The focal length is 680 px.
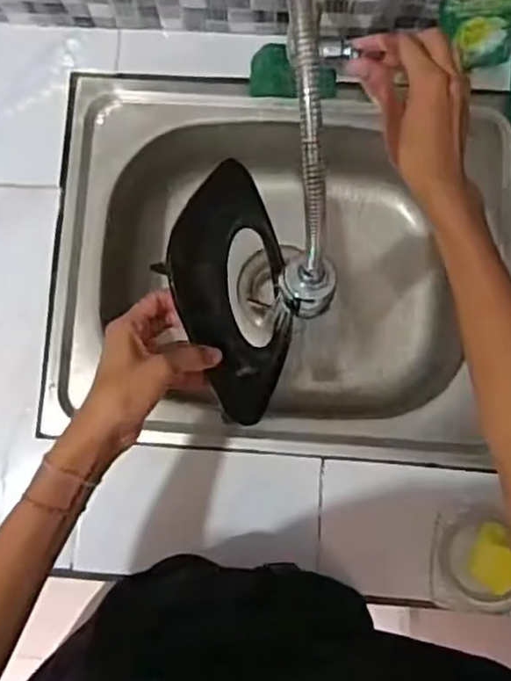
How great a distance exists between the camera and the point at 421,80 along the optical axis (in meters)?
0.54

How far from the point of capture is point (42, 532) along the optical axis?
0.47 meters

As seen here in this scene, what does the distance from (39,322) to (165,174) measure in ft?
0.74

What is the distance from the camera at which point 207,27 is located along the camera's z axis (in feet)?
2.39

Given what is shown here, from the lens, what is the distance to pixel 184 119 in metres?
0.77

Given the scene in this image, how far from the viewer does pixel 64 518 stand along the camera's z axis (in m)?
0.48

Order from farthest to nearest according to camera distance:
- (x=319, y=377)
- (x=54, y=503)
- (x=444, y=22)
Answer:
1. (x=319, y=377)
2. (x=444, y=22)
3. (x=54, y=503)

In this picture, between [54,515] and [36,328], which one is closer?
[54,515]

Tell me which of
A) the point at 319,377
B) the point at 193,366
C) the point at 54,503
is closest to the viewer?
the point at 54,503

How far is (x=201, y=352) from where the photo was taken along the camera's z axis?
0.55 metres

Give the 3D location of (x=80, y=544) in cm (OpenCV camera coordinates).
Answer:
(-18.0, 20.8, 70.4)

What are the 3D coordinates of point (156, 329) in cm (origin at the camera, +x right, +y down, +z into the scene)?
(-8.0, -0.9, 55.3)

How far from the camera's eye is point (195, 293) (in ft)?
1.85

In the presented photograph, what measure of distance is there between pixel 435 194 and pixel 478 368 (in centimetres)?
14.0

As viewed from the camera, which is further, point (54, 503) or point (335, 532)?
point (335, 532)

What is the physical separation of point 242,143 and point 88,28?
21.4 cm

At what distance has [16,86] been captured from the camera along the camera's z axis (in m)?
0.74

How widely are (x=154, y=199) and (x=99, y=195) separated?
0.08 metres

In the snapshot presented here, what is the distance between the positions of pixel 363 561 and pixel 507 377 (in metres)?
0.30

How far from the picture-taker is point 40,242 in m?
0.73

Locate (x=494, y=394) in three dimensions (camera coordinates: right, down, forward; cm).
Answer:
(16.2, 3.7, 47.3)

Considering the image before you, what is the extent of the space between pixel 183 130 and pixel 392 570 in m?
0.52

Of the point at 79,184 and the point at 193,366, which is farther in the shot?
the point at 79,184
